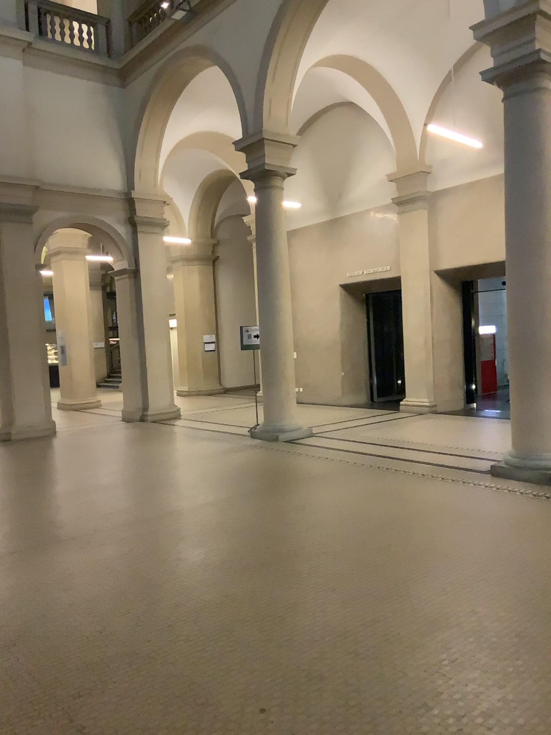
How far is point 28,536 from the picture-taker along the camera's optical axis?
4.87 m

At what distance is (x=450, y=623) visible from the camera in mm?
3234

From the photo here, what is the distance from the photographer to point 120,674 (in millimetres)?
2891

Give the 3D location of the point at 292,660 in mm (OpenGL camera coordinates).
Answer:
(89, -1456, -2947)

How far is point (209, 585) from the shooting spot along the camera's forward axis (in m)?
3.87

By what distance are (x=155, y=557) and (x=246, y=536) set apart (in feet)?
2.42

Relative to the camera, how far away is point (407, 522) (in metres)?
4.86

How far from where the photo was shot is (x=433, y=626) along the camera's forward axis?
321 centimetres

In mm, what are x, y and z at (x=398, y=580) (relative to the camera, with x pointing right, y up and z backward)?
(780, -1380, -3811)

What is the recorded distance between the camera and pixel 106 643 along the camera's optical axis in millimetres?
3189

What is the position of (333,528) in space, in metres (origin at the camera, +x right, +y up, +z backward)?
(0.46, -1.34, -4.83)

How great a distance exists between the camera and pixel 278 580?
3904mm

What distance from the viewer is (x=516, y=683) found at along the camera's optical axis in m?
2.68

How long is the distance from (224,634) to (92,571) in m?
1.35
